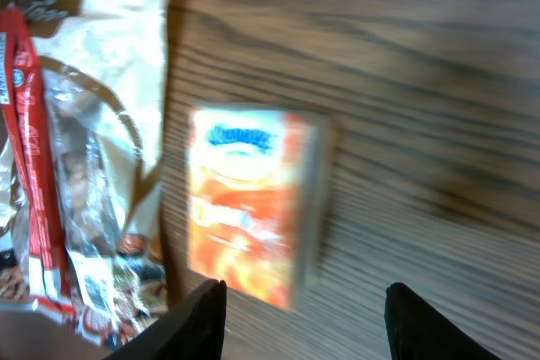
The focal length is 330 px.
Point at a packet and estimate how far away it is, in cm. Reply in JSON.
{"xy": [258, 145], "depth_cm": 11.1}
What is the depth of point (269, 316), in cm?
16.2
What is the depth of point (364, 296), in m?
0.137
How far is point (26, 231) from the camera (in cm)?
18.8
